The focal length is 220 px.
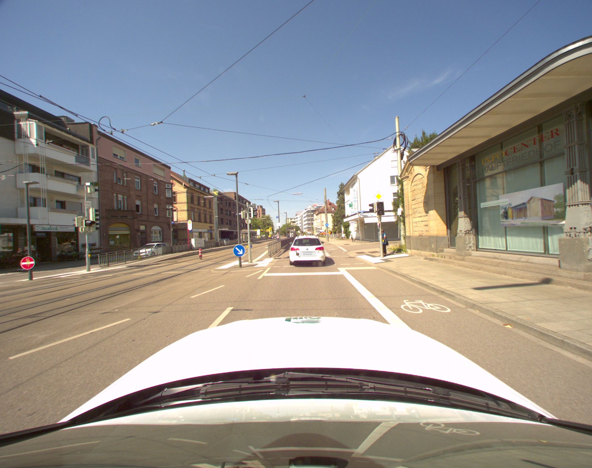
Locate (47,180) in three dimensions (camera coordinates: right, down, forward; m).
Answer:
(-21.32, -4.33, 18.69)

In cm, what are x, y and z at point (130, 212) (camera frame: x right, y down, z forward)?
(-2147, -247, 2799)

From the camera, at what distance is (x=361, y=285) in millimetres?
6342

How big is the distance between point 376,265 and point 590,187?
647 centimetres

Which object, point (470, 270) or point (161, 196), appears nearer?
point (470, 270)

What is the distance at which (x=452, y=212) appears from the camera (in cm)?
889

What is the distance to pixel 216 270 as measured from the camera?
10345 millimetres

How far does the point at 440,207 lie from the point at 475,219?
1.78 meters

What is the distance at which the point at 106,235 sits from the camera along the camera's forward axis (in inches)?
1025

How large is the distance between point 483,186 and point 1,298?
1673 centimetres

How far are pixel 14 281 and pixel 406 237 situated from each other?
2092 centimetres

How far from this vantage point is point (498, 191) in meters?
7.46

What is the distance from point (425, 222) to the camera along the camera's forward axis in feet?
34.9

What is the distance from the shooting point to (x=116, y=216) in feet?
88.3

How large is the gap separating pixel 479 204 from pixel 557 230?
2815mm

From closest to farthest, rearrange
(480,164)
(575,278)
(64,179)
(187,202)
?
(575,278) < (480,164) < (64,179) < (187,202)

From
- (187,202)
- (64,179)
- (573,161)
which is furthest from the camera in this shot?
(187,202)

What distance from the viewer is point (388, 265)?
9.24 meters

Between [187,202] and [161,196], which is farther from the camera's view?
[187,202]

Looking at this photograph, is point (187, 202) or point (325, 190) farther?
point (187, 202)

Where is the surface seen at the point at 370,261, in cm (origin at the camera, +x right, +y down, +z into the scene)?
(351, 144, 1105)

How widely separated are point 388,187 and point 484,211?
27.0 m

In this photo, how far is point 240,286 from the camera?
22.2 feet
